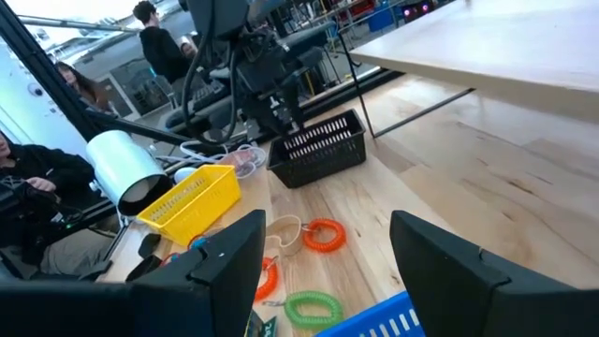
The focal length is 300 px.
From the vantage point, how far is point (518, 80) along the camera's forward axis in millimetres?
177

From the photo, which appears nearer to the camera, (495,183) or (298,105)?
(495,183)

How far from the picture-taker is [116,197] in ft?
1.880

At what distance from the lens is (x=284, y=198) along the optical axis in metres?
0.476

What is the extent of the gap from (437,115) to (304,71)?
237mm

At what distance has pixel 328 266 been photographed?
1.047 ft

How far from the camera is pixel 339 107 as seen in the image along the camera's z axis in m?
0.749

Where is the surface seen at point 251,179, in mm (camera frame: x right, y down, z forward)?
(-94, 16, 592)

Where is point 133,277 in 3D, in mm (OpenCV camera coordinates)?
(-236, 151, 428)

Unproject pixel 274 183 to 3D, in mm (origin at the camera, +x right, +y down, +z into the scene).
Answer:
(-44, 23, 536)

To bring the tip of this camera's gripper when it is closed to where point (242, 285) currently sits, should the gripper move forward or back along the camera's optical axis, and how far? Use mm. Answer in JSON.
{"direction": "back", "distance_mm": 30}

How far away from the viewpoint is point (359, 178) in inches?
17.26

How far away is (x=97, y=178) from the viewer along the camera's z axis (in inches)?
23.94

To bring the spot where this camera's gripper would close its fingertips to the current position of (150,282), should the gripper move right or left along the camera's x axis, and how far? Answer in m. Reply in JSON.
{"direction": "left", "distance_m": 0.038}

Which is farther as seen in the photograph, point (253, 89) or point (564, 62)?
point (253, 89)

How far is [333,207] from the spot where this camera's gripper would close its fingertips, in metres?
0.298

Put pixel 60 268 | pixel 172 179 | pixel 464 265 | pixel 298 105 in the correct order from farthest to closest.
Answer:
pixel 60 268 → pixel 172 179 → pixel 298 105 → pixel 464 265

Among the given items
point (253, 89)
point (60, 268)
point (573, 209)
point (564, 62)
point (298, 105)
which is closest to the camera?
point (564, 62)

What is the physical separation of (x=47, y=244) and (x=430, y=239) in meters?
0.993

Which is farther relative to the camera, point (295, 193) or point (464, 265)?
point (295, 193)

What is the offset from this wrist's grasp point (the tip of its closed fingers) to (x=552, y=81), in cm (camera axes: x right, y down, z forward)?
(12.4, -6.6, 5.1)

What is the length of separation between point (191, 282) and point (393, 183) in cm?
36.4

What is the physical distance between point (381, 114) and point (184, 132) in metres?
0.758

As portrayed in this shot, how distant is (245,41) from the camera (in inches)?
14.92

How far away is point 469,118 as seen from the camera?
45.1 centimetres

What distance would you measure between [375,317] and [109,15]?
467.6cm

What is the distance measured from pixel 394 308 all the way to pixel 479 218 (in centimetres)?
15.7
